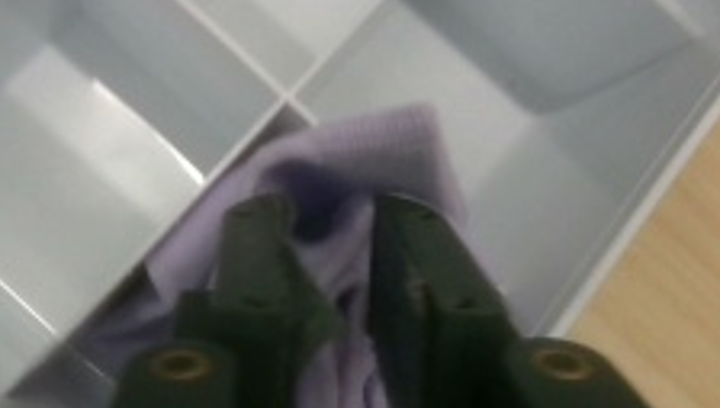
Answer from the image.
Input: Given 40 centimetres, is the surface at x=11, y=30 nearer the camera than that?
Output: Yes.
Input: Quick one: depth of the surface at x=123, y=258 (cm)? Leave out the unit.
Output: 17.3
Input: How do the surface at x=525, y=149 and the surface at x=271, y=123 compare, which is closer to the camera?
Output: surface at x=271, y=123
Input: does the surface at x=544, y=175 sit further than 10 centimetres away from the lens
Output: Yes.
Input: What's the camera depth reading for the surface at x=596, y=223 (cm)? Leave out the unit.
Output: 14.2
Input: How far is the surface at x=191, y=94 from where the picture was taken (cm)? Leave out the unit.
Output: 17.1
Input: Give an estimate of the distance between the surface at x=271, y=123 and the surface at x=525, y=149. Use cm. Leave out the unit.
Output: 9.2
